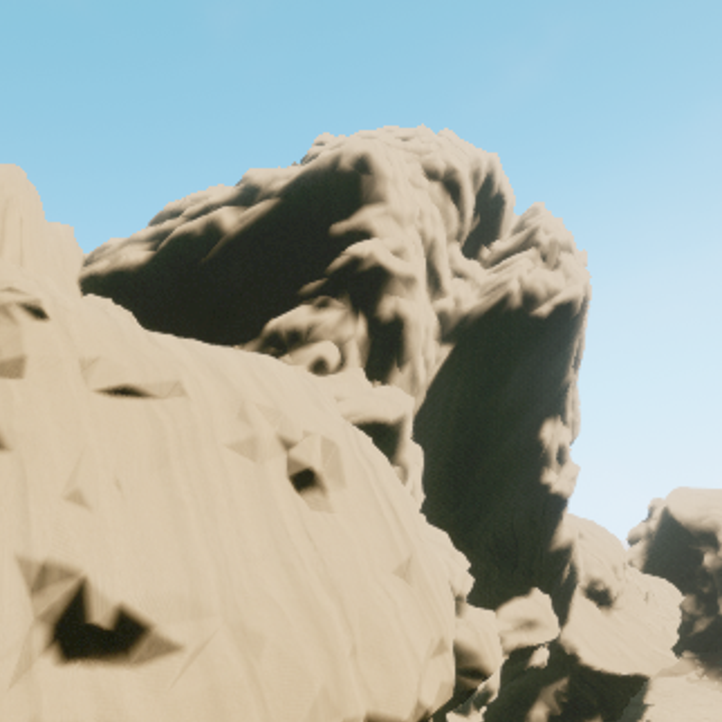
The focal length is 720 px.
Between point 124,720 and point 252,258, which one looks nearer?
point 124,720

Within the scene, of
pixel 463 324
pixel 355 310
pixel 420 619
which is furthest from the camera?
pixel 463 324

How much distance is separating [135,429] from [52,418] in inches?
60.7

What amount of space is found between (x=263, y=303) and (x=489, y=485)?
60.8 feet

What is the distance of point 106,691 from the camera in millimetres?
10628

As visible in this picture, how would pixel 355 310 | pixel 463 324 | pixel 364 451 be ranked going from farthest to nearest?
pixel 463 324, pixel 355 310, pixel 364 451

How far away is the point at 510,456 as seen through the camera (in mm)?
43067

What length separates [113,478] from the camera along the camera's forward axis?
12.2m

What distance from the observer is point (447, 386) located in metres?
38.5

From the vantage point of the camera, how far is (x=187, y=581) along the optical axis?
1198 centimetres

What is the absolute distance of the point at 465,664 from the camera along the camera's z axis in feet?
80.4

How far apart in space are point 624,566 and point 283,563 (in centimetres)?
4985

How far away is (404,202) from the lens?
3546cm

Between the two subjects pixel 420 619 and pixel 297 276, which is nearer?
pixel 420 619

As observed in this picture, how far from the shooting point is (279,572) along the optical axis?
13.5 meters

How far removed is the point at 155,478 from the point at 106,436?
3.84 ft

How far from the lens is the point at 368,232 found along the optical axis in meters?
33.2

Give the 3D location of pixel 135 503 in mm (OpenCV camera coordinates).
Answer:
(-3832, 2372, 12345)

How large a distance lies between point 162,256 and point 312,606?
77.1 ft

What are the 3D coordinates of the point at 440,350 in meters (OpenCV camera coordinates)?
(4.08, -0.63, 37.24)

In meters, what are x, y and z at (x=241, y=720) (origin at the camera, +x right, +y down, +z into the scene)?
(-1.77, 5.24, 11.00)

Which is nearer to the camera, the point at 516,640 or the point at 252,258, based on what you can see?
the point at 252,258

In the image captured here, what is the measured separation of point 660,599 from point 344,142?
52073 millimetres
